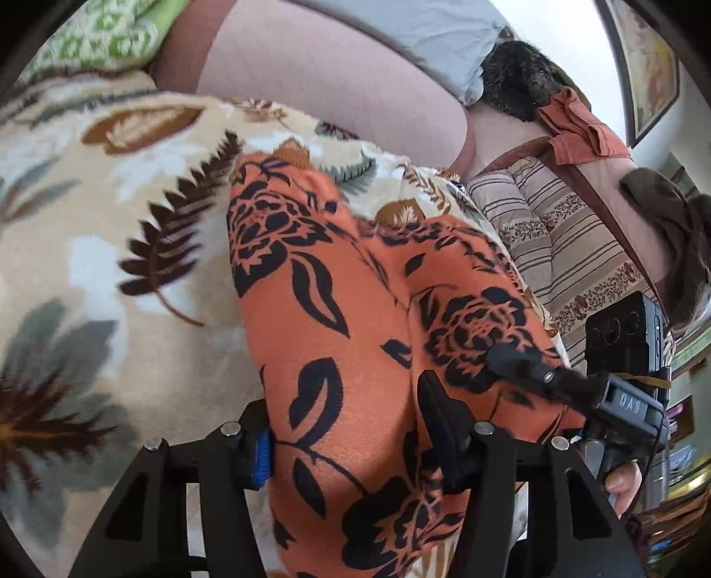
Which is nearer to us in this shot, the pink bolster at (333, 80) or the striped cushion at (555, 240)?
pink bolster
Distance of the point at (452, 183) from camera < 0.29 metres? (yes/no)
No
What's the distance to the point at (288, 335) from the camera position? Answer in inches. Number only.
3.7
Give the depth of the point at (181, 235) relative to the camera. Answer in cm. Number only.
16.7
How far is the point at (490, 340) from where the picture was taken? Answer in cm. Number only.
14.9
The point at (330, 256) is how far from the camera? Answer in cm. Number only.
11.8
